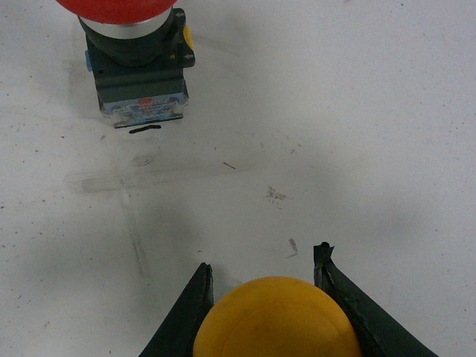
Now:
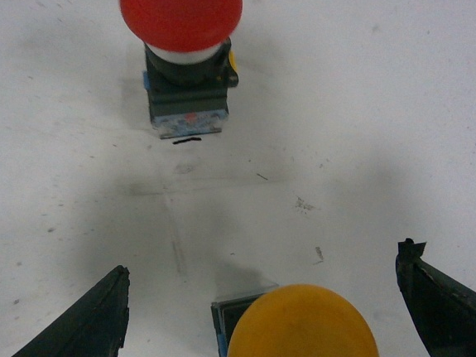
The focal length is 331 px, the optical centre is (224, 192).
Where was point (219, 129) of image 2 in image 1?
[180, 115]
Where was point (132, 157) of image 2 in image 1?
[83, 150]
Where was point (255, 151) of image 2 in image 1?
[221, 138]
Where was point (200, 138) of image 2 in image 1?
[160, 126]
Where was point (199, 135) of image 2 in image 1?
[158, 122]
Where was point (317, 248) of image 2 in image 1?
[291, 240]
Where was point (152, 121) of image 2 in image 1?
[101, 108]
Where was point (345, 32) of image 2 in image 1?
[315, 5]
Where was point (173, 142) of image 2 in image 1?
[129, 131]
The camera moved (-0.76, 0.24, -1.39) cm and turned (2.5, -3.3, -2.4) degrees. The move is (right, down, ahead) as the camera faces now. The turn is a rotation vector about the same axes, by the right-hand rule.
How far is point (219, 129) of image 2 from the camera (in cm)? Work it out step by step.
In image 1: (180, 115)
Lens distortion: small
With the camera's turn undone = (180, 115) rotated by (-2.5, 3.3, 2.4) degrees = (202, 129)
Parallax in x = 202 - 219 = -17 px
Pixels from centre = 202 - 224 = -22 px
Depth = (focal length · move right - pixels from centre · move ahead) / parallax = (331 · (-0.76) - (-22) · (-1.39)) / (-17) = (-251.56 - 30.58) / (-17) = -282.14 / (-17) = 16.6 cm
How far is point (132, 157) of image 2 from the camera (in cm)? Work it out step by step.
In image 1: (83, 150)
Lens distortion: small
With the camera's turn undone = (83, 150) rotated by (-2.5, 3.3, 2.4) degrees = (107, 160)
Parallax in x = 107 - 132 = -25 px
Pixels from centre = 107 - 224 = -117 px
Depth = (focal length · move right - pixels from centre · move ahead) / parallax = (331 · (-0.76) - (-117) · (-1.39)) / (-25) = (-251.56 - 162.63) / (-25) = -414.19 / (-25) = 16.6 cm
